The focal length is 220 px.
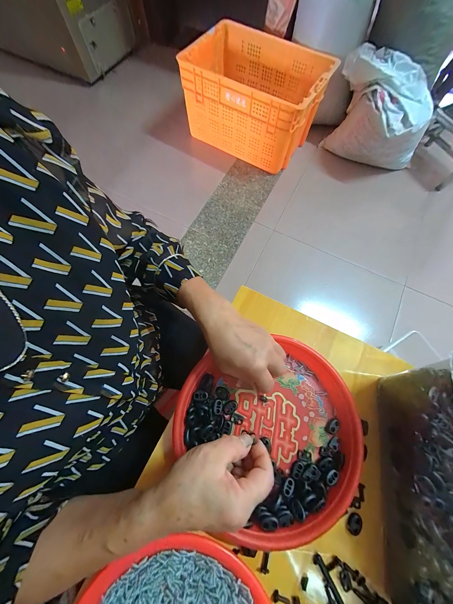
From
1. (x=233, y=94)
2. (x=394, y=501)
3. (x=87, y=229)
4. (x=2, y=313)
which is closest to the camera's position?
(x=2, y=313)

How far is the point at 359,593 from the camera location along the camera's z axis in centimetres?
25.4

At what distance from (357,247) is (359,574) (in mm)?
1580

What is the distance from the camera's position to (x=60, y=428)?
18.8 cm

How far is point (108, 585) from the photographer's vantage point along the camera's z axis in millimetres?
245

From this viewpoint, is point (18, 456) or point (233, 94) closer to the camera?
point (18, 456)

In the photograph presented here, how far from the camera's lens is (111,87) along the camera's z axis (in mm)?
1427

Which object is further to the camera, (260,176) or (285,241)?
(260,176)

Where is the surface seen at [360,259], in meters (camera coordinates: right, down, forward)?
(0.933, -0.298, 1.548)

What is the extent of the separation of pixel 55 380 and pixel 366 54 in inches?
63.93

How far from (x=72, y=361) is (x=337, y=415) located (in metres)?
0.33

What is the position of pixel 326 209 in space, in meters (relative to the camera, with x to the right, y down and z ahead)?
(0.627, -0.578, 1.392)

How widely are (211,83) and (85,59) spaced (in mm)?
922

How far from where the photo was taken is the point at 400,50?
1.05 m

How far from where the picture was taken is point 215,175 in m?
1.19

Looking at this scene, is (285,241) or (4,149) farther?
(285,241)

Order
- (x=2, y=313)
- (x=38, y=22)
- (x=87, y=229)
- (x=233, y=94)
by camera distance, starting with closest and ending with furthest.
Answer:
(x=2, y=313), (x=87, y=229), (x=233, y=94), (x=38, y=22)

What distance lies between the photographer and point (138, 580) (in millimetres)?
245

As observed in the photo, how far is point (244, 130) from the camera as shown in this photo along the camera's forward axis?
3.453ft

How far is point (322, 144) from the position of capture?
1283 mm

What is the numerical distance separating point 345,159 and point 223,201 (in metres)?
0.75

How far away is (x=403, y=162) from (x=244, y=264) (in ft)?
3.39

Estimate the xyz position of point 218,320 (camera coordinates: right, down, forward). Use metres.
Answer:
(-0.009, 0.022, 0.271)
